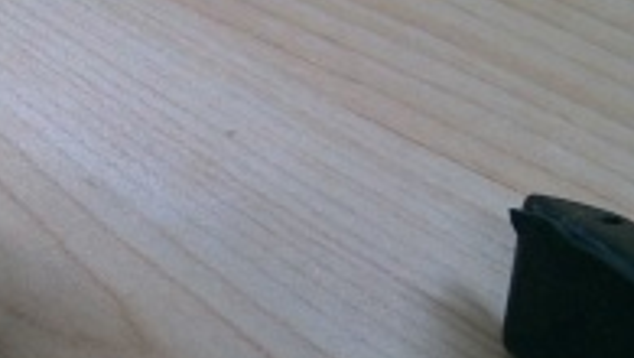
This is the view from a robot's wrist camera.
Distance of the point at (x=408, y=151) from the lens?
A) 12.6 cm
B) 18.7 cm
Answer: A
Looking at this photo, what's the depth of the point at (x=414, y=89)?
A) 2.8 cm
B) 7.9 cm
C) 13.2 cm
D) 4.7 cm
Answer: C
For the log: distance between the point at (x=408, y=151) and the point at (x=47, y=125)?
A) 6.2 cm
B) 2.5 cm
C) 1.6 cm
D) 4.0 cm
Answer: A
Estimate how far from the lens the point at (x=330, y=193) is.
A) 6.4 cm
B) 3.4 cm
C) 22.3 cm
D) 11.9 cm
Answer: D
